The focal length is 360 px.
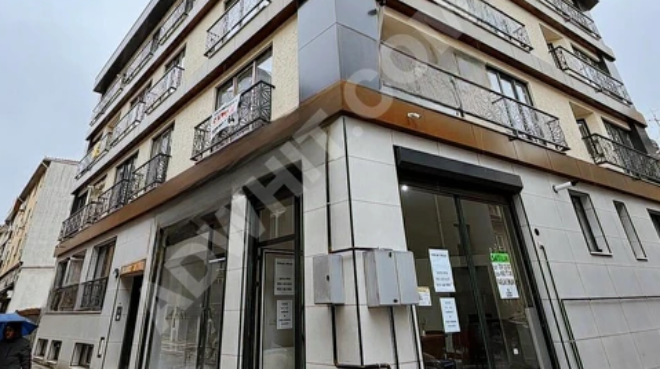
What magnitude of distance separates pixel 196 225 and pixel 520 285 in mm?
6094

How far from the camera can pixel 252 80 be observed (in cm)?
706

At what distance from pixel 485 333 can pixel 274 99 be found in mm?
4856

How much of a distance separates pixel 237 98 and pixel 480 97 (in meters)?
4.70

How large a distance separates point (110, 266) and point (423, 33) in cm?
993

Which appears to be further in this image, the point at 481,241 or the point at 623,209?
the point at 623,209

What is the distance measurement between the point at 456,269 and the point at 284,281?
2.66 meters

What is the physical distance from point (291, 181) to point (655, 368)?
7.35 m

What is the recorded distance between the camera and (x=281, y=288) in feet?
19.3

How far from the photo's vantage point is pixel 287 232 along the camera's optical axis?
5.56 m

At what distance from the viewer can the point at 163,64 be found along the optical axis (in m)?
11.2

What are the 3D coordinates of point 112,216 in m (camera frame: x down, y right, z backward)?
(0.90, -6.22, -9.95)

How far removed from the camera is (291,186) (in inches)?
214

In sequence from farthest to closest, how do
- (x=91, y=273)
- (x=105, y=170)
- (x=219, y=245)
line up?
(x=105, y=170), (x=91, y=273), (x=219, y=245)

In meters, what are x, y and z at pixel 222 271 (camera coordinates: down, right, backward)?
(1.56, -1.96, -6.49)

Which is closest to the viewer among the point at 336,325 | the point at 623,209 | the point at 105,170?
the point at 336,325

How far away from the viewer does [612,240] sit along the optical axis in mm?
7931

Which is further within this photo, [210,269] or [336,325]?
[210,269]

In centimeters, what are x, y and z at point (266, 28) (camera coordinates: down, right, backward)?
(-307, -125, -673)

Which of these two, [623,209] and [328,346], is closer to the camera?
[328,346]

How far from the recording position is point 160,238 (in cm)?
800

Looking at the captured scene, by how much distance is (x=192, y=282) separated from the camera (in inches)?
292

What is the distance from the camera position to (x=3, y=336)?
541 cm
